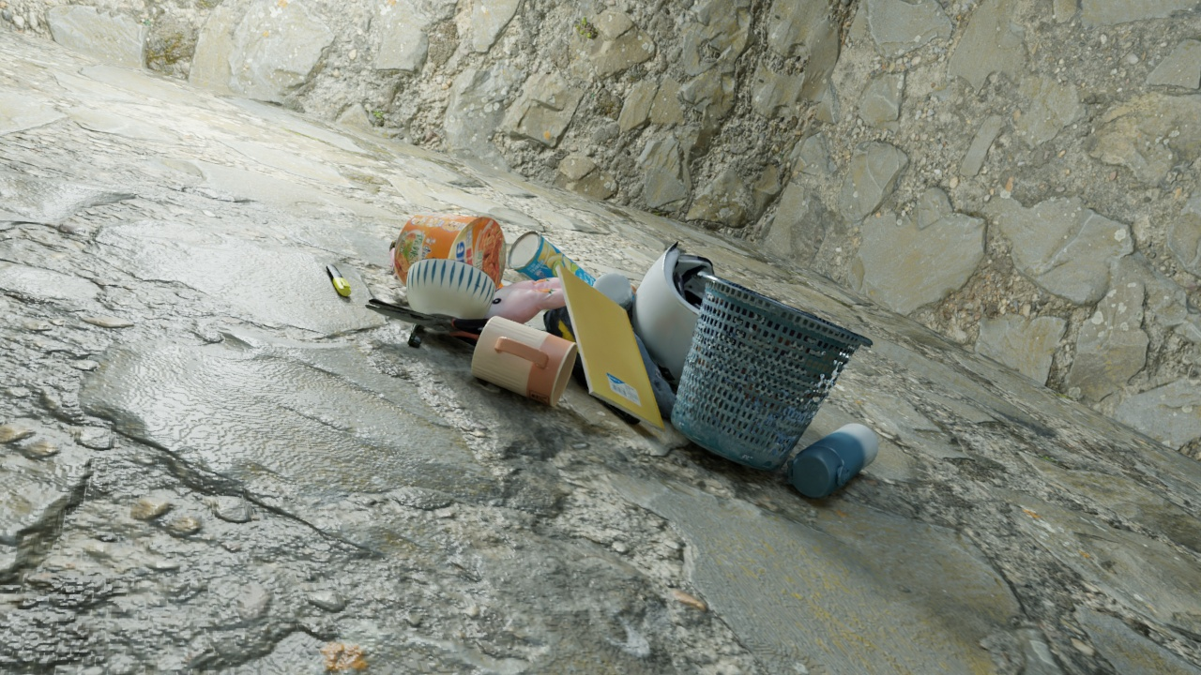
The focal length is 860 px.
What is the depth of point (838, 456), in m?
1.073
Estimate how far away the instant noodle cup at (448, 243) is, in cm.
128.2
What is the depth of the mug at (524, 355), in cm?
102.0
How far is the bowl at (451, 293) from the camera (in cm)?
112.9
